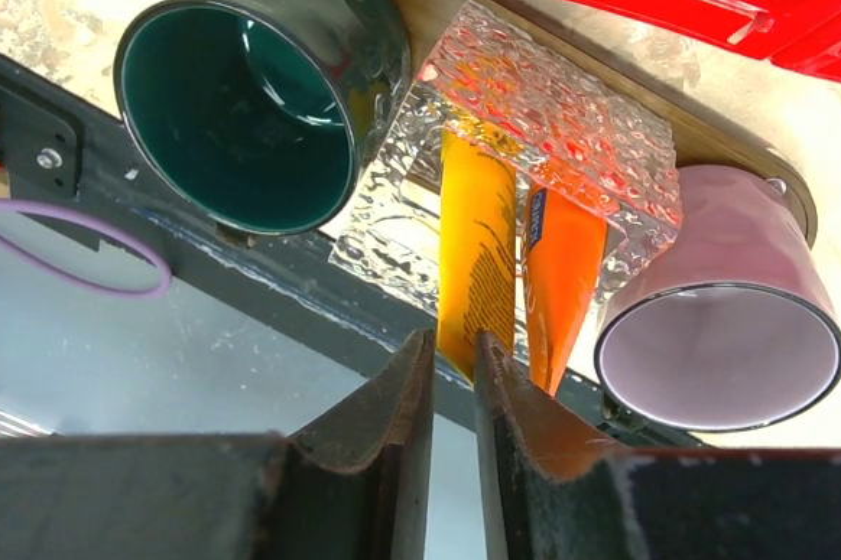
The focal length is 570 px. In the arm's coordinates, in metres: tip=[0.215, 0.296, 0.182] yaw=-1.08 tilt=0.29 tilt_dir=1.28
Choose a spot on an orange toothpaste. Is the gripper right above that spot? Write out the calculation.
Orange toothpaste: pixel (564, 235)
Spot straight below the gripper: (452, 341)
Error right in the picture ~ 0.025 m
Error up in the picture ~ 0.002 m
Picture right, in the arm's axes = (cos(yaw), sin(yaw)) = (cos(-1.08), sin(-1.08)) = (0.471, -0.882)
Picture up, in the arm's axes = (-sin(yaw), cos(yaw)) = (0.882, 0.471)
Move = error right * picture right + error up * picture up = 0.025 * (0.471, -0.882) + 0.002 * (0.882, 0.471) = (0.014, -0.021) m
New position = tip + move = (0.215, 0.296) + (0.014, -0.021) = (0.229, 0.275) m
Length of the move = sqrt(0.014**2 + (-0.021)**2) = 0.025 m
Lined up (within 0.02 m)? 0.025 >= 0.02, so no
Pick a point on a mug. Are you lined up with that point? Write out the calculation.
Mug: pixel (262, 80)
Spot straight below the gripper: (452, 341)
Error right in the picture ~ -0.120 m
Error up in the picture ~ 0.014 m
Picture right, in the arm's axes = (cos(yaw), sin(yaw)) = (cos(-1.08), sin(-1.08)) = (0.471, -0.882)
Picture up, in the arm's axes = (-sin(yaw), cos(yaw)) = (0.882, 0.471)
Move = error right * picture right + error up * picture up = -0.120 * (0.471, -0.882) + 0.014 * (0.882, 0.471) = (-0.044, 0.112) m
New position = tip + move = (0.215, 0.296) + (-0.044, 0.112) = (0.171, 0.408) m
Length of the move = sqrt((-0.044)**2 + 0.112**2) = 0.120 m
Lined up (within 0.02 m)? 0.120 >= 0.02, so no
